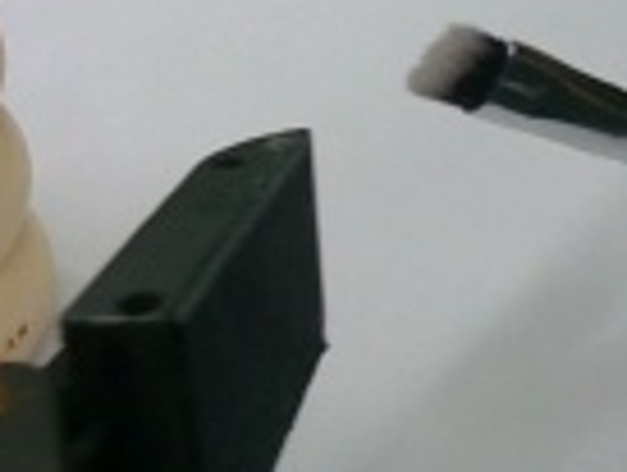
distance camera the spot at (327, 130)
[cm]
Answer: approximately 35.7 cm
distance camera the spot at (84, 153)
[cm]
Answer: approximately 35.2 cm
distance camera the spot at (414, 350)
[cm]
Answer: approximately 27.5 cm
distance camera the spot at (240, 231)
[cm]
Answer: approximately 8.6 cm
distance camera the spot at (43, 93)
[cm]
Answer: approximately 38.2 cm
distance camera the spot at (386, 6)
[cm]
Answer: approximately 42.8 cm
